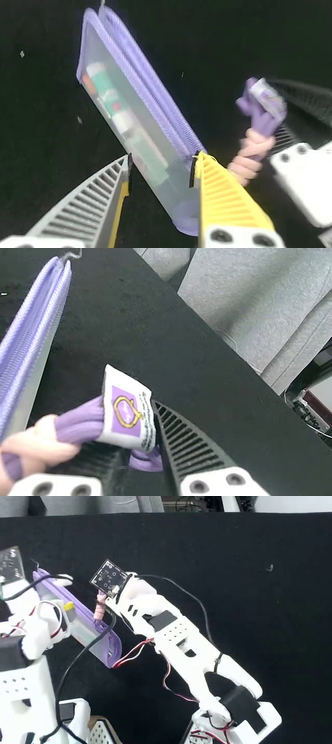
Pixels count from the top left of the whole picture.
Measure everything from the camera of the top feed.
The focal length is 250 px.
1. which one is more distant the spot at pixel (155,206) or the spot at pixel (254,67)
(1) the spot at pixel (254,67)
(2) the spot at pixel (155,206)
1
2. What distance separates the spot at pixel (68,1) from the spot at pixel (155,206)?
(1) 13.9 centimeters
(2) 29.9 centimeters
2
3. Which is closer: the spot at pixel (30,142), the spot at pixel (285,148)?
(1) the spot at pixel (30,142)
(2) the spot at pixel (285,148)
2
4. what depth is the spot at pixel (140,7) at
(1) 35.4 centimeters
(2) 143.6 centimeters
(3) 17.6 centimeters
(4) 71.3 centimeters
1
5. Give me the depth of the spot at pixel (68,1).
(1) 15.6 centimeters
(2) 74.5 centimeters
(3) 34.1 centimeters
3
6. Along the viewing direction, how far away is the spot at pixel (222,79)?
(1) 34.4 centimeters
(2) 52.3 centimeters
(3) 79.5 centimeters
1
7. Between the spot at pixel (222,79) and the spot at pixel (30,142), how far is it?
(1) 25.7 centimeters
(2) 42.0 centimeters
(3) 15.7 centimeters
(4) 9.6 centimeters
1
